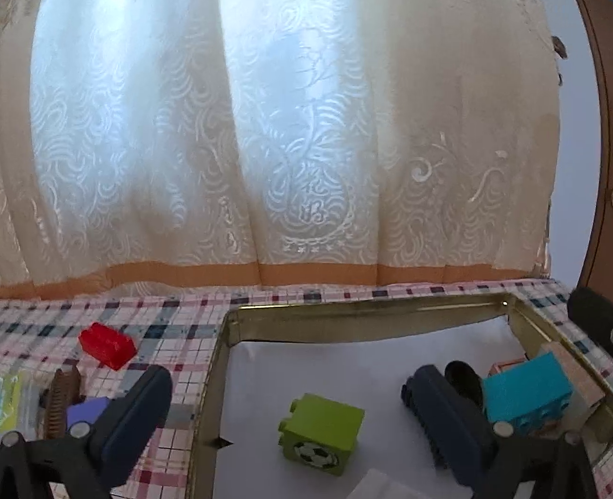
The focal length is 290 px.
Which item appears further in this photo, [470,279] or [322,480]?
[470,279]

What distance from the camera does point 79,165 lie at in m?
0.266

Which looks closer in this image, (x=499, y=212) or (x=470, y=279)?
(x=499, y=212)

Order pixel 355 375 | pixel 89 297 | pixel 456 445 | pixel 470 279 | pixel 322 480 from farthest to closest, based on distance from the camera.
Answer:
pixel 470 279
pixel 89 297
pixel 355 375
pixel 322 480
pixel 456 445

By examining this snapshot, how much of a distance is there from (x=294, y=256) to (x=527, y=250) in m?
0.378

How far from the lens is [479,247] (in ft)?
1.179

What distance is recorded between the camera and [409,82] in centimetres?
27.8

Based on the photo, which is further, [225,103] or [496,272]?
[496,272]

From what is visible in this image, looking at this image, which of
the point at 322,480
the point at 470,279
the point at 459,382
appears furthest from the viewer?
the point at 470,279

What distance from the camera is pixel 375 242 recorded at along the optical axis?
34.7 cm

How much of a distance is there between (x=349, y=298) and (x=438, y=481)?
23.4 centimetres

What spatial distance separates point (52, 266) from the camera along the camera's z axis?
0.293 metres

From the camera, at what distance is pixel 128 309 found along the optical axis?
0.980 ft

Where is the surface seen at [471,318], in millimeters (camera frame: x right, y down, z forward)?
(171, 65, 257)

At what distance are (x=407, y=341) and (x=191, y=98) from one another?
312mm

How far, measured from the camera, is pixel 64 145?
242 millimetres

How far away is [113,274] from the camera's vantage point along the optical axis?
33.6cm

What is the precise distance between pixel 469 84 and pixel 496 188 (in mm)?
140

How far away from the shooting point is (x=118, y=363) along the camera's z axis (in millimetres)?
209

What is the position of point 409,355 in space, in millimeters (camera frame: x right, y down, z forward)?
(91, 89, 228)

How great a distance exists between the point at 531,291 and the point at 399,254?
24.5 centimetres

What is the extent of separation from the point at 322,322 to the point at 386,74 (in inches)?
10.91

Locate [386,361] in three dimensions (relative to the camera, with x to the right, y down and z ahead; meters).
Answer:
(0.068, 0.092, 0.224)
